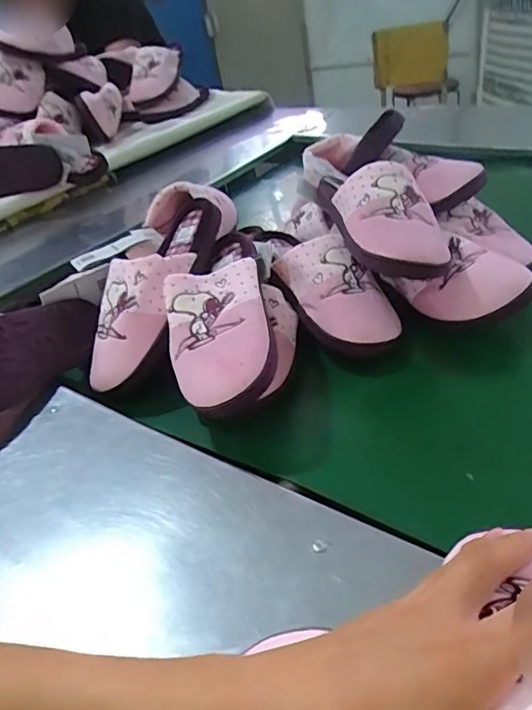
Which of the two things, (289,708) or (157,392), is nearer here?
(289,708)

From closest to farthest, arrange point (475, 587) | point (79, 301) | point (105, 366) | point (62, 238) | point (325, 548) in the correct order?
point (475, 587) < point (325, 548) < point (105, 366) < point (79, 301) < point (62, 238)

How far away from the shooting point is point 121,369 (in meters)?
0.57

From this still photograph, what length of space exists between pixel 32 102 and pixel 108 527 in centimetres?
106.5

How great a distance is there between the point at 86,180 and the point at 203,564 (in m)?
0.84

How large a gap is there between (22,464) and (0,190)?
712 mm

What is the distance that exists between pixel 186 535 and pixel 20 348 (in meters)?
0.29

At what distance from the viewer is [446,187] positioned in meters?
0.62

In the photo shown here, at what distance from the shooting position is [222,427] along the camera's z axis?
52.5 cm

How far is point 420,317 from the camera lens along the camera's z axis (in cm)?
56.0

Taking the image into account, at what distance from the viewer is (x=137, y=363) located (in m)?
0.56

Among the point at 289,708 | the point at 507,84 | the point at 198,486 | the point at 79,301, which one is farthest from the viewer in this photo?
the point at 507,84

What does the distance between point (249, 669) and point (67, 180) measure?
3.196 ft

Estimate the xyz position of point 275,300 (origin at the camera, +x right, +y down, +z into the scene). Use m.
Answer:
(0.010, -0.058, 0.570)

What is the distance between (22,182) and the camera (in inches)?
38.92

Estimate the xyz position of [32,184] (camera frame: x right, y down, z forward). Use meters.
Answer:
(-0.437, -0.320, 1.003)

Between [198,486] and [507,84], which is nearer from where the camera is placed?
[198,486]

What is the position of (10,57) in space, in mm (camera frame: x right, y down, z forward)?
(-533, -619, 1118)

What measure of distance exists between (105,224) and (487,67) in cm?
164.9

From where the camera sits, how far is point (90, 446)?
1.608 feet

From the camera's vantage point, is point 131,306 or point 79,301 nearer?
point 131,306

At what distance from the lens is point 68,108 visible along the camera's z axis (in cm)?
116.7

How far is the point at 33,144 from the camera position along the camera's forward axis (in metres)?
0.96
